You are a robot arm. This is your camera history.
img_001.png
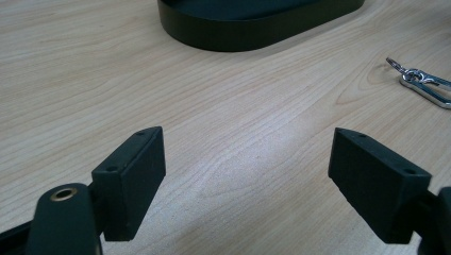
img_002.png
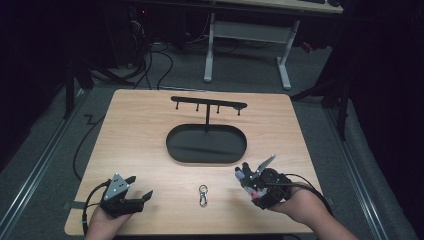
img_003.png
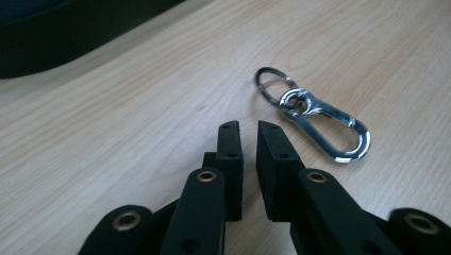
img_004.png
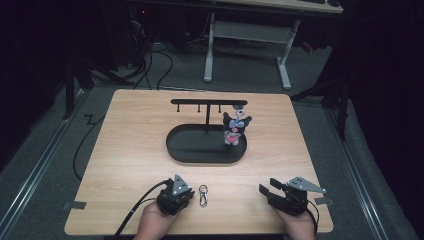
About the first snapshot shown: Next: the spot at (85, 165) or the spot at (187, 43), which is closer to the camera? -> the spot at (85, 165)
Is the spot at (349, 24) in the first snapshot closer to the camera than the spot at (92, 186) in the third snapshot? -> no
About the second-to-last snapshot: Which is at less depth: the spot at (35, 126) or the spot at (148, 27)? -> the spot at (35, 126)
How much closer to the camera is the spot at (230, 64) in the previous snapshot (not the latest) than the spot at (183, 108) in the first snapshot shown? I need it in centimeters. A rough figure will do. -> 3 cm
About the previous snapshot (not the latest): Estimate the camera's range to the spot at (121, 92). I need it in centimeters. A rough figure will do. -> ~13 cm
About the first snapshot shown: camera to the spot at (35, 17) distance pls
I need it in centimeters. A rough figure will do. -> ~25 cm
